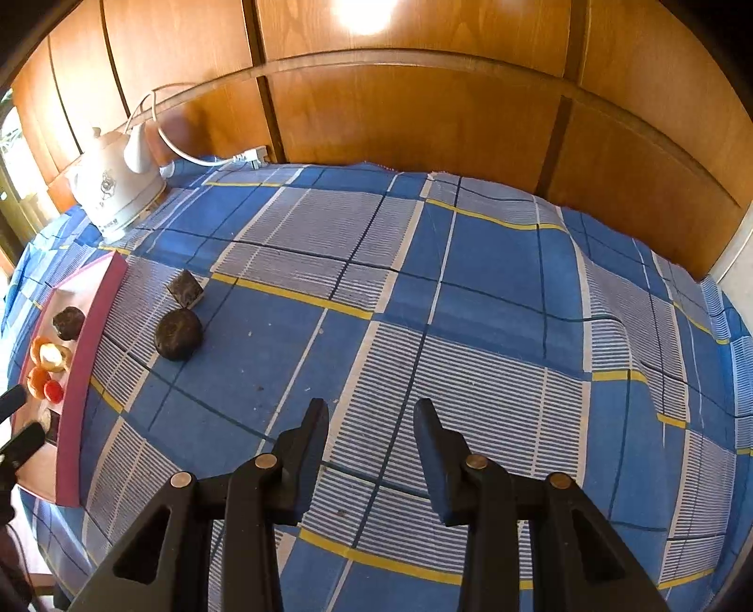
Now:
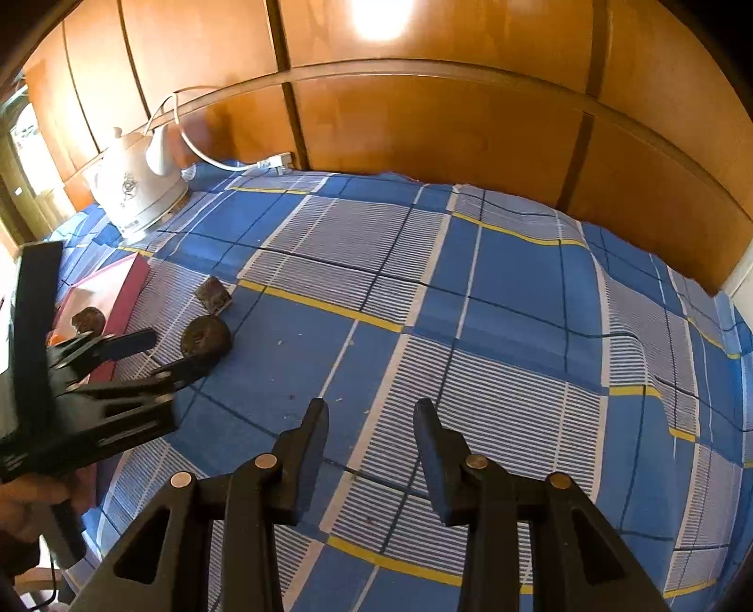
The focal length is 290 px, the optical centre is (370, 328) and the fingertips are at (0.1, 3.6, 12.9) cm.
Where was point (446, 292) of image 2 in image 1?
[418, 278]
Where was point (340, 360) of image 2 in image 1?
[309, 349]
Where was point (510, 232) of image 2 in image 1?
[485, 218]
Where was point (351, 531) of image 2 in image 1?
[322, 524]
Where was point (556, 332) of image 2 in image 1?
[534, 316]
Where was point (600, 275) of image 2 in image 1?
[580, 259]
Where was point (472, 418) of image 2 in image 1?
[446, 406]
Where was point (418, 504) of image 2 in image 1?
[390, 496]
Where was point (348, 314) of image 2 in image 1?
[317, 302]
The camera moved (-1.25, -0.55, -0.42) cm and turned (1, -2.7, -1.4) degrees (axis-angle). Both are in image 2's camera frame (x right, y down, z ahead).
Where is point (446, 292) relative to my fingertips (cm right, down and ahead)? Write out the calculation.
In image 1: (418, 278)
Lens distortion: too large to triangulate
Estimated depth ≈ 23.4 cm
Right of the camera ≈ 6.4 cm
Down from the camera ≈ -3.1 cm
Offset = (right, down, depth) - fingertips = (6.4, -3.1, 23.4) - (0.1, 3.6, 12.9) = (6.3, -6.7, 10.5) cm
Would closing now pinch that exact spot? no
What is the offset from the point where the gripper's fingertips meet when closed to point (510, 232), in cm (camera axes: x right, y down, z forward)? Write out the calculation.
In image 1: (485, 218)
Lens distortion: too large to triangulate
Estimated depth ≈ 27.2 cm
Right of the camera ≈ 15.0 cm
Down from the camera ≈ -10.3 cm
Offset = (right, down, depth) - fingertips = (15.0, -10.3, 27.2) - (0.1, 3.6, 12.9) = (14.9, -13.9, 14.3) cm
Would closing now pinch that exact spot? no
